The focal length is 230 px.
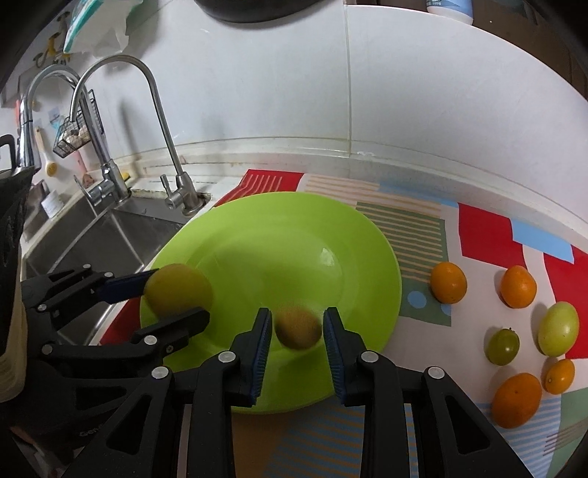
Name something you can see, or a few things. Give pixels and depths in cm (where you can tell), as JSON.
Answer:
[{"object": "steel sink", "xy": [92, 239]}, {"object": "patterned mat", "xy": [484, 235], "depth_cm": 19.5}, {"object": "wire basket", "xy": [74, 135]}]

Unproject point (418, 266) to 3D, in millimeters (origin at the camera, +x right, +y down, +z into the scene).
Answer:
(111, 12, 186)

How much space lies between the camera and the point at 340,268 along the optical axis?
186 mm

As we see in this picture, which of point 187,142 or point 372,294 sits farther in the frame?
point 187,142

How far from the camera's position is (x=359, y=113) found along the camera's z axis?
0.753 ft

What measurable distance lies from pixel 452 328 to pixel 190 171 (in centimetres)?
45.6

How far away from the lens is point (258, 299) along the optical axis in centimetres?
17.6

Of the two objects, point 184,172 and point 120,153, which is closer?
point 184,172

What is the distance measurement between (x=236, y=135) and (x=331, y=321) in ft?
1.060

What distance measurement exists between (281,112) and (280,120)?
0.011 meters

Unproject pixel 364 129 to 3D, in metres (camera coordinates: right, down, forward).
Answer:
(0.084, -0.153, 0.242)

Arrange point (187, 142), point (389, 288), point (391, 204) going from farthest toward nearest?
1. point (187, 142)
2. point (391, 204)
3. point (389, 288)

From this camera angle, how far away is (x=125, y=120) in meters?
0.356

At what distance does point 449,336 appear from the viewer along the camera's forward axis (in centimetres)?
13.6

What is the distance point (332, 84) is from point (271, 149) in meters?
0.130

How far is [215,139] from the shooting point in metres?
0.330

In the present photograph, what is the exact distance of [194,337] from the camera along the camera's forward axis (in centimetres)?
14.9

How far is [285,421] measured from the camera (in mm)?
111
